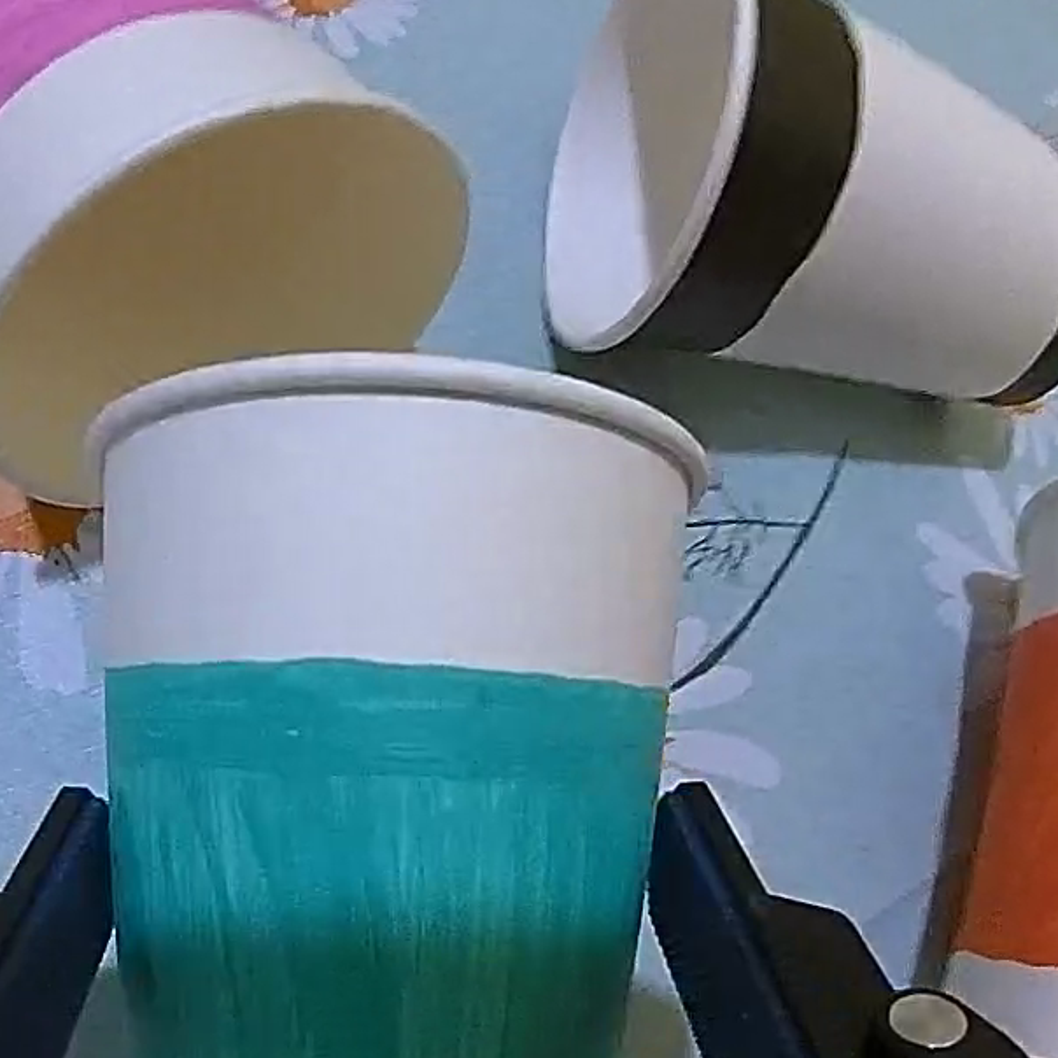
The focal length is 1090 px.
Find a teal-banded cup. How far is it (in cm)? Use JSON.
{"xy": [389, 587], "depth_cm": 9.5}
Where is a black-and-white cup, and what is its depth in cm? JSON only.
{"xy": [769, 184], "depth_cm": 13.9}
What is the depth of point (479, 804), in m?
0.094
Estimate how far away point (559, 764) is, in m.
0.098
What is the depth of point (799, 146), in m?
0.137
